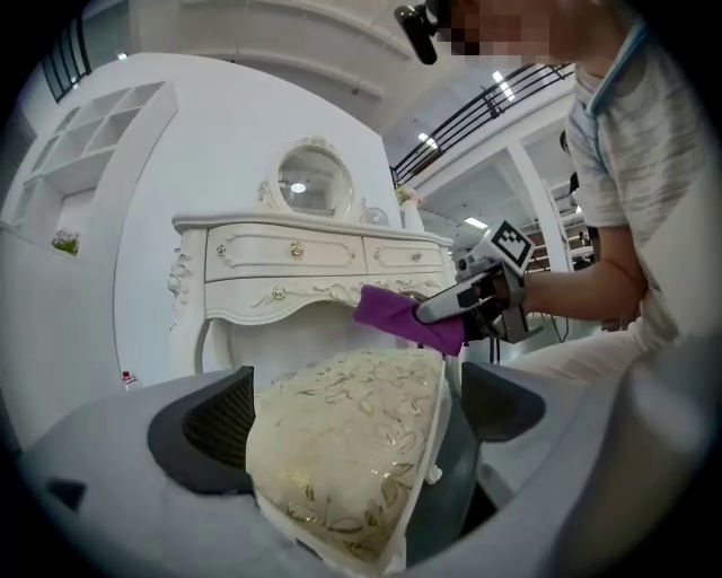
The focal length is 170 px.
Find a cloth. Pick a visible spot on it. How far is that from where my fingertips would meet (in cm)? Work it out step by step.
Where the fingertips would meet: pixel (372, 365), depth ≈ 11.0 cm
Cloth: pixel (385, 309), depth ≈ 19.9 cm
Ahead = object depth − fingertip depth = 19.9 − 11.0 = 8.9 cm
Right of the fingertips ≈ 2.1 cm
Down from the fingertips ≈ -2.6 cm
Total distance = √(ahead² + right² + down²) = √(8.9² + 2.1² + (-2.6)²) = 9.5 cm
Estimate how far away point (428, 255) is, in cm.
61.4
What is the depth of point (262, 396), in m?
0.176
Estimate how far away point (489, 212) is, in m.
3.781
